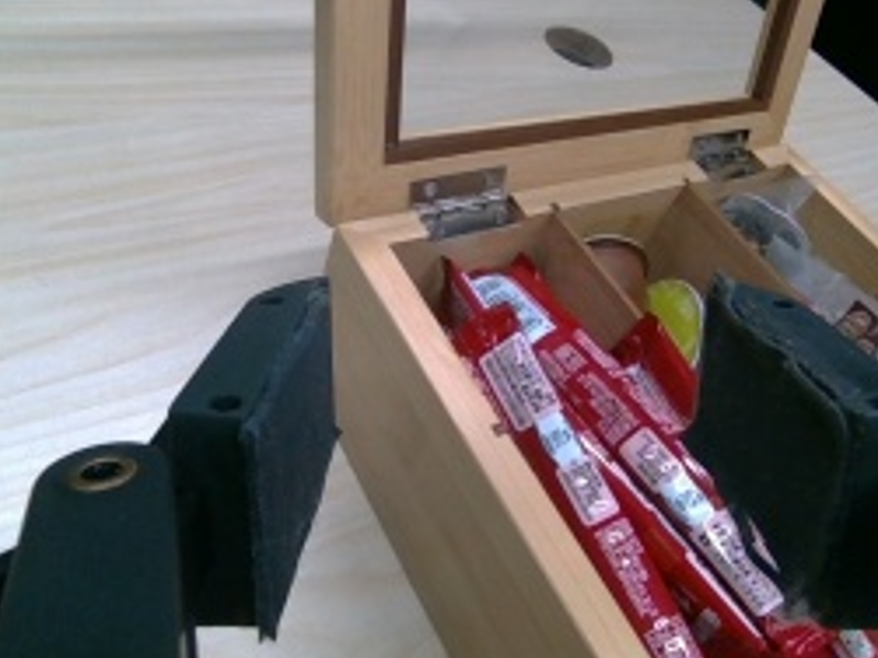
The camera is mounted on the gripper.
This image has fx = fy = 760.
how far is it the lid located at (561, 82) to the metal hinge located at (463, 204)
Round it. Approx. 2 inches
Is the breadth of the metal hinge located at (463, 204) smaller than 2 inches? Yes
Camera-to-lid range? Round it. Approx. 11 inches
